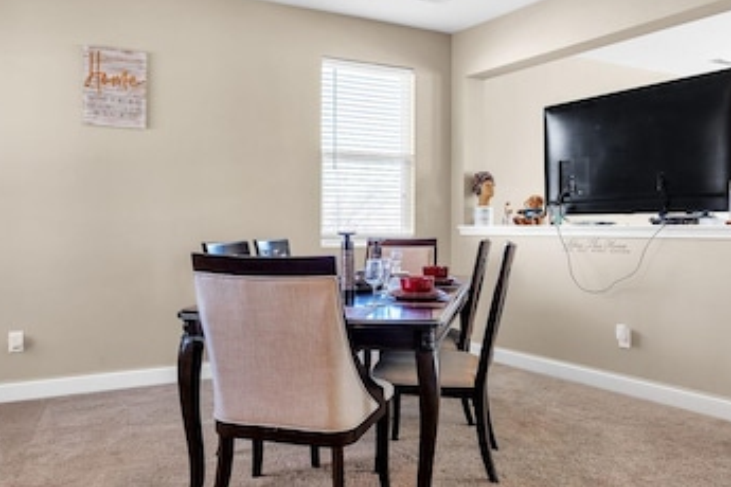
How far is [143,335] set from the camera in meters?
4.16

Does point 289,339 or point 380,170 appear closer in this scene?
point 289,339

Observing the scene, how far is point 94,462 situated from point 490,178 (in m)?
3.63

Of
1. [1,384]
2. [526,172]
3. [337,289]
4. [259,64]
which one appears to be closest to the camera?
[337,289]

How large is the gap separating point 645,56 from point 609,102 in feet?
7.89

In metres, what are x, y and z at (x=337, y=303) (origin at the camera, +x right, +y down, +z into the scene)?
(-0.08, 0.17, 1.91)

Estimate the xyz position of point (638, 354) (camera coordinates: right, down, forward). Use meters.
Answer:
(1.65, 0.67, 4.06)

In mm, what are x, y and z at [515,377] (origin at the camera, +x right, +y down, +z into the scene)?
(1001, 900, 4464)

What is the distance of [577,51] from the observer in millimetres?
4543

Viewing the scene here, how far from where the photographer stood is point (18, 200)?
3774mm

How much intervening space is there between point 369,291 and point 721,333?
81.2 inches

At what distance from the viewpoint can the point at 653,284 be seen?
399cm

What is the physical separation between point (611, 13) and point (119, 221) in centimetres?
327

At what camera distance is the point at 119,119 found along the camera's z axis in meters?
4.06

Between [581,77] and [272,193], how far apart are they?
3.57m

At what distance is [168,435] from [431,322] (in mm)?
1710

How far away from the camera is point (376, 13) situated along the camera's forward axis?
4910mm

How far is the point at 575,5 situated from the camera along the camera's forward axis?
4.34 metres

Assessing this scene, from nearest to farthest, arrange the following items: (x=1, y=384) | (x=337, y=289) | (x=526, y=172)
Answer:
1. (x=337, y=289)
2. (x=1, y=384)
3. (x=526, y=172)

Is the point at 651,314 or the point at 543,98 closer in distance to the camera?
the point at 651,314

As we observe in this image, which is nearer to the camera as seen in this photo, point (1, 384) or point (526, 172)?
point (1, 384)

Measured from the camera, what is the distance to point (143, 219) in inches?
163

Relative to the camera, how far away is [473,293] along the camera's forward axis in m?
2.78
